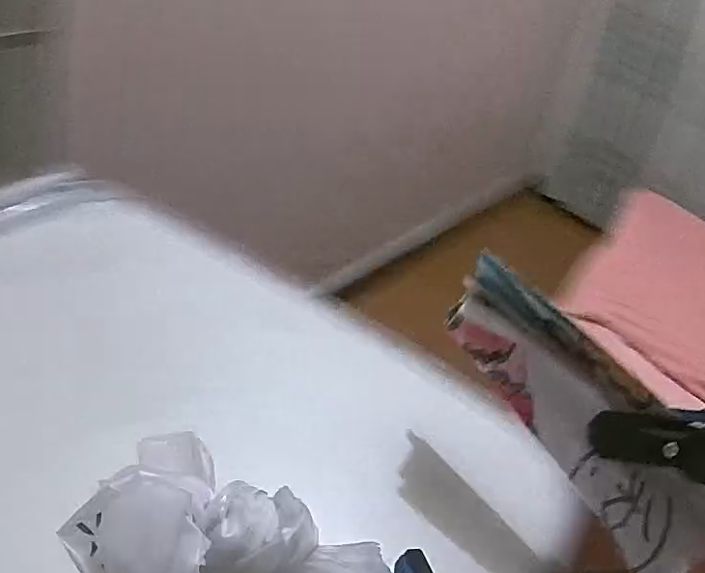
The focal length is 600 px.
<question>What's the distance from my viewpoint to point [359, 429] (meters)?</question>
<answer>0.27</answer>
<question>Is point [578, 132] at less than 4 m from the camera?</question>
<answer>yep</answer>
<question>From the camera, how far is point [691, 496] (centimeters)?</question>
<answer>18</answer>
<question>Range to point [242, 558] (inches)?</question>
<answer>4</answer>
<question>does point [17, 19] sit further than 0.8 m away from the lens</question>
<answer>nope</answer>
